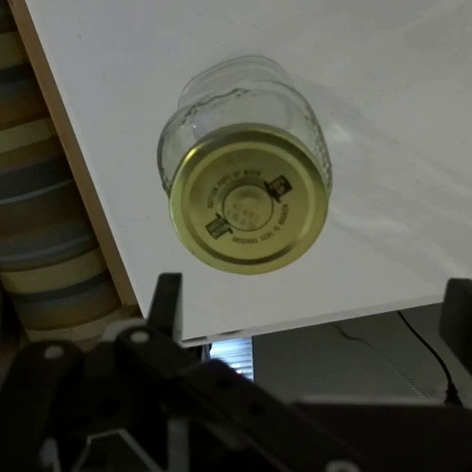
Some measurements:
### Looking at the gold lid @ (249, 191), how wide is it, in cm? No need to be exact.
6 centimeters, roughly.

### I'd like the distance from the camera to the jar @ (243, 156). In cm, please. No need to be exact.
About 19 centimeters.

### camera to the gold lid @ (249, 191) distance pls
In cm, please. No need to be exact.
20 centimeters from the camera.

